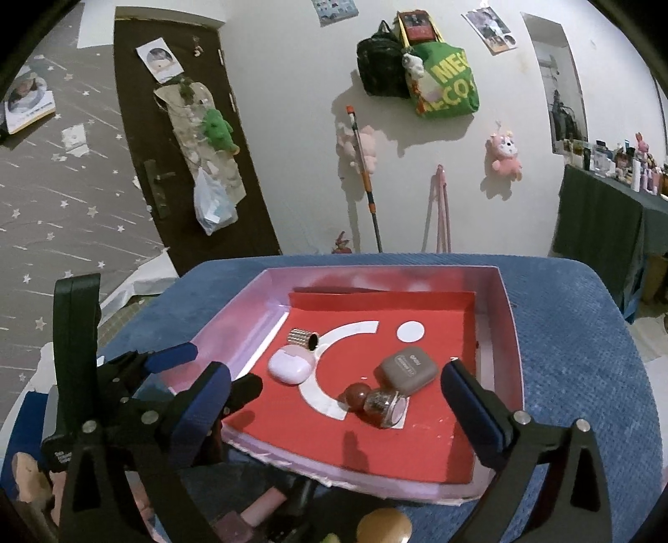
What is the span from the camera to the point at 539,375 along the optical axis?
0.186 m

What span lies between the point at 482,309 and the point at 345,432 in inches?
8.03

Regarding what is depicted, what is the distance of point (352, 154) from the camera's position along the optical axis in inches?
45.20

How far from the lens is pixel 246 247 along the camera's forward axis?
4.471ft

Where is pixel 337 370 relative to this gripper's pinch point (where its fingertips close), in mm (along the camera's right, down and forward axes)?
(2, 51, 142)

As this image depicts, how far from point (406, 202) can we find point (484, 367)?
49.08 inches

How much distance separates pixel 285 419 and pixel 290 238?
1531mm

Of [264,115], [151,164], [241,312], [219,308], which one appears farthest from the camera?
[264,115]

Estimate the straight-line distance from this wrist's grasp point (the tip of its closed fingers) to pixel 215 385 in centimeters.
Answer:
6.3

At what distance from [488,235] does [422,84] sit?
892mm

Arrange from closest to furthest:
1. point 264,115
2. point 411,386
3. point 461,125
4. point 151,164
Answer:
point 411,386
point 151,164
point 461,125
point 264,115

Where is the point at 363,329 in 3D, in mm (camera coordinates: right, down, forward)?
(35, 48, 314)

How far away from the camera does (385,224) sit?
1.419m

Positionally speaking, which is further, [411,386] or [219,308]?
[219,308]

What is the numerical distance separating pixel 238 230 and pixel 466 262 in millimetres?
1204

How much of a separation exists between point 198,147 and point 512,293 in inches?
50.10

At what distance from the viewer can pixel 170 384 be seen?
223 millimetres

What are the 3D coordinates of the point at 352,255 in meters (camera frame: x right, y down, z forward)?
(0.034, -0.066, 0.490)

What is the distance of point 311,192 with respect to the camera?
1427 millimetres

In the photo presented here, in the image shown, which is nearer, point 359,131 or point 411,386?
point 411,386

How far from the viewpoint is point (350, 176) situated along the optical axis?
130.9 cm

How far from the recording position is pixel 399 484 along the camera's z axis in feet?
0.498

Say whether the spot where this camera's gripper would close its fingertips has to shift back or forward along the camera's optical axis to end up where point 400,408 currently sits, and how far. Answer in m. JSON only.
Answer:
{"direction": "forward", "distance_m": 0.069}

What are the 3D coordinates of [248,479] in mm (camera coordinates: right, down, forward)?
(-79, 173, 178)

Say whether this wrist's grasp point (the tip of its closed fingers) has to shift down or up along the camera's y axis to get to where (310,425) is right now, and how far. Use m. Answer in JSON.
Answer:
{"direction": "down", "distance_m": 0.092}

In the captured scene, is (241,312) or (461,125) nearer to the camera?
(241,312)

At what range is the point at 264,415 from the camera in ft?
0.779
